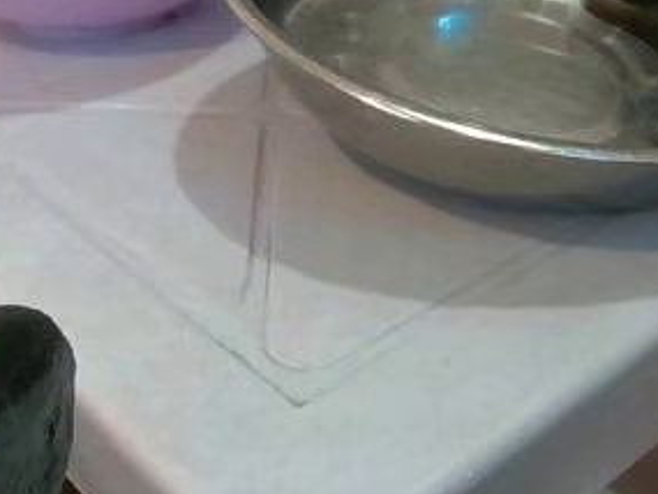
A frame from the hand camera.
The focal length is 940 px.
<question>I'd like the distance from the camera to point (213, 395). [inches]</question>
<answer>About 7.1 inches.</answer>
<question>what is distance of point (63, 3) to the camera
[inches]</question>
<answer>About 11.9 inches.</answer>
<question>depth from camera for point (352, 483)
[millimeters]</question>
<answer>About 161 millimeters.</answer>
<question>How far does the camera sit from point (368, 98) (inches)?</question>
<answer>About 8.1 inches.</answer>
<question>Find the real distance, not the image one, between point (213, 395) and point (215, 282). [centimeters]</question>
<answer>About 3.6 centimeters.</answer>
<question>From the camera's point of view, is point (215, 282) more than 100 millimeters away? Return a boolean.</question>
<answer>True</answer>
